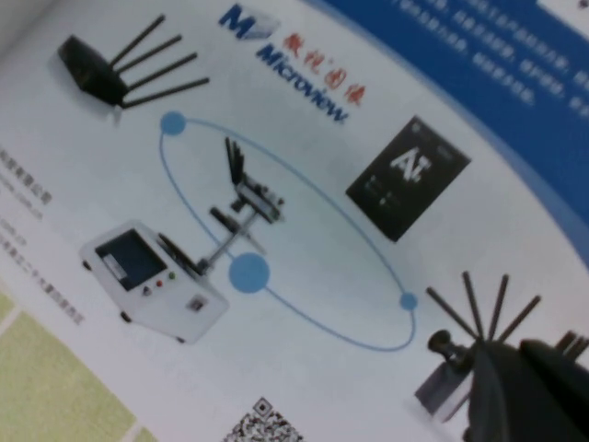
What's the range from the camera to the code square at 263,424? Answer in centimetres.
About 14.6 cm
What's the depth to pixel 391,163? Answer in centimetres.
About 15.4 cm
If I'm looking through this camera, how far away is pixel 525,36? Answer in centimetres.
About 15.7 cm
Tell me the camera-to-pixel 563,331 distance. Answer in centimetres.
About 14.3 cm
